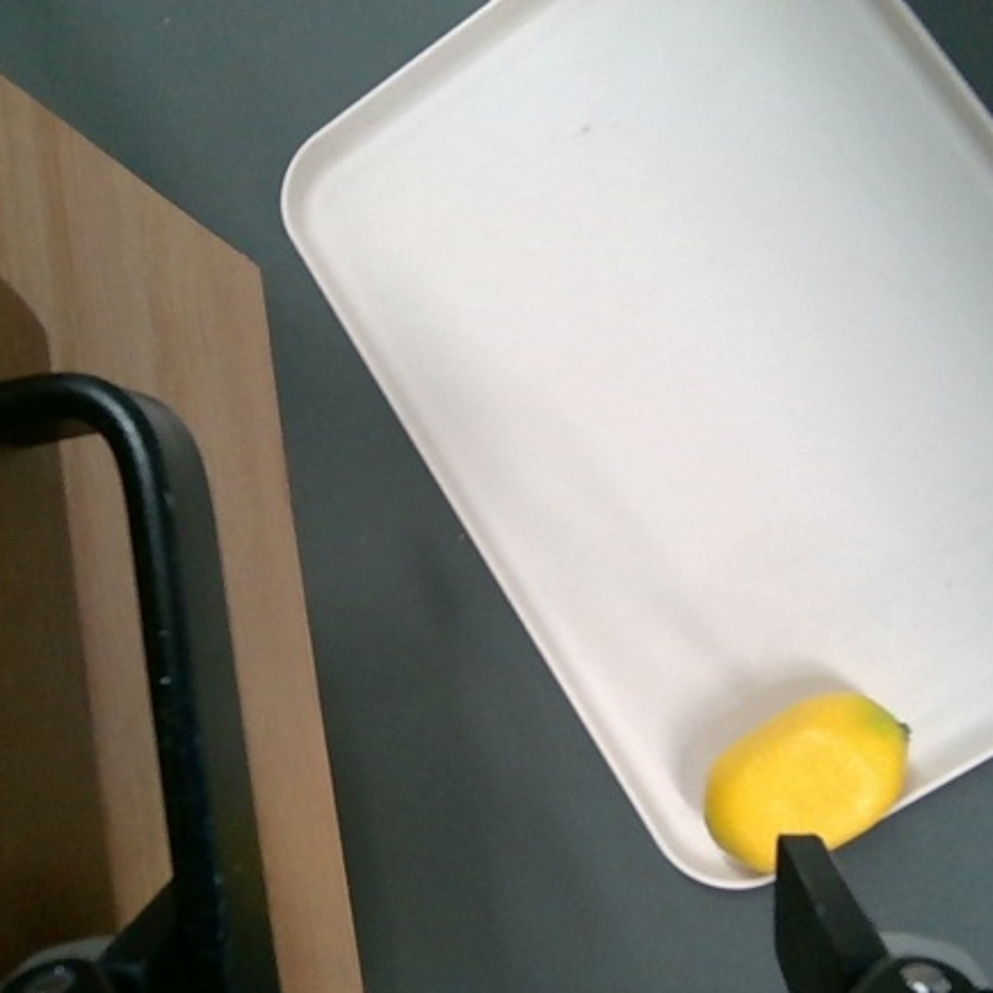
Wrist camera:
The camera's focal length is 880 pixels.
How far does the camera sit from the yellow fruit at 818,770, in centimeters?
31.9 cm

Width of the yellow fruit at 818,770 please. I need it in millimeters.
51 mm

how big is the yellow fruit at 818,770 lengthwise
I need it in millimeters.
81 mm

